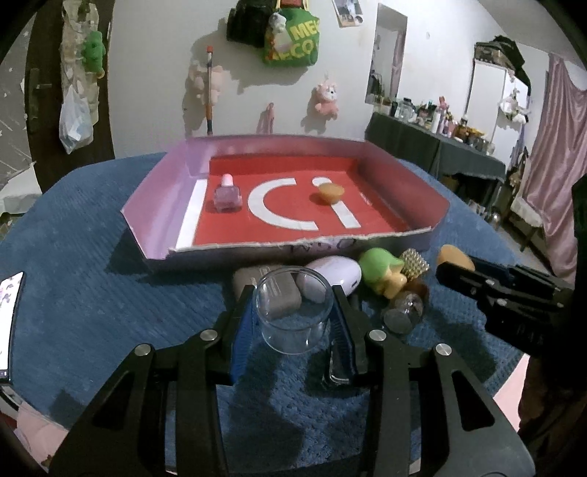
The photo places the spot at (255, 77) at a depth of 112.8 centimeters.
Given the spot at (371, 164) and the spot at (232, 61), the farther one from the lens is the spot at (232, 61).
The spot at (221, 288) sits 18.3 centimeters from the camera.
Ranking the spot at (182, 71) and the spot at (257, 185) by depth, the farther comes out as the spot at (182, 71).
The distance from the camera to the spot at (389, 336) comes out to 7.5 centimeters.
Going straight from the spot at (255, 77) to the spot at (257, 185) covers 119.6 centimeters.
